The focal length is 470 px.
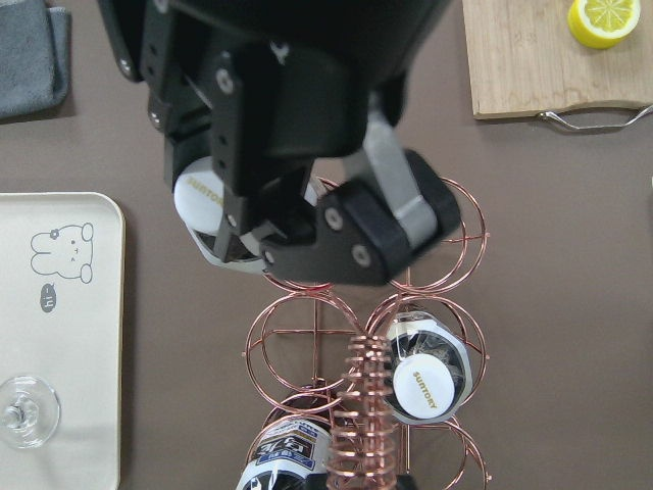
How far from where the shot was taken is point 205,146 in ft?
0.59

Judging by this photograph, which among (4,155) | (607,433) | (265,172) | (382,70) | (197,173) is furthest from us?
(4,155)

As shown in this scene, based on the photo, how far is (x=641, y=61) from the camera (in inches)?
18.16

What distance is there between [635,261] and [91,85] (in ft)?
1.86

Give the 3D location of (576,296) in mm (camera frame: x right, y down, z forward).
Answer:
(240, 47, 456)

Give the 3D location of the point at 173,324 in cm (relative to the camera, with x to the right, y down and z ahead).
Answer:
(-14.9, 7.4, 46.4)

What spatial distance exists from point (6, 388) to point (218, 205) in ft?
1.35

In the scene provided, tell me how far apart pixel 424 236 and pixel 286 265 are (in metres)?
0.05

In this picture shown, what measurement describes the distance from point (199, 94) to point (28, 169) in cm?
44.0

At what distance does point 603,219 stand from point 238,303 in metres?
0.36

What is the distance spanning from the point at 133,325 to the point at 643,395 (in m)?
0.49

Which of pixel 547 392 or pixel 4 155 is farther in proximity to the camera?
pixel 4 155

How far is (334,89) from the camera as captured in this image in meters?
0.10

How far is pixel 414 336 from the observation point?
26.9cm

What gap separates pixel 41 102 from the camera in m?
0.46

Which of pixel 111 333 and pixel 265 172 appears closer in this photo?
pixel 265 172

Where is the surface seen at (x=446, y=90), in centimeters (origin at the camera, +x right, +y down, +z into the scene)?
(11.9, -15.7, 47.3)

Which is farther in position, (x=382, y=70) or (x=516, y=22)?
(x=516, y=22)

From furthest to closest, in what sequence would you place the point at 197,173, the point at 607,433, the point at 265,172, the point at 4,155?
1. the point at 4,155
2. the point at 607,433
3. the point at 197,173
4. the point at 265,172

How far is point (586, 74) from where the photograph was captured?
1.518 feet

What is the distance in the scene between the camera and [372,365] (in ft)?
0.85

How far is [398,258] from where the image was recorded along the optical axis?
0.387 feet

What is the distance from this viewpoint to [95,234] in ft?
1.54
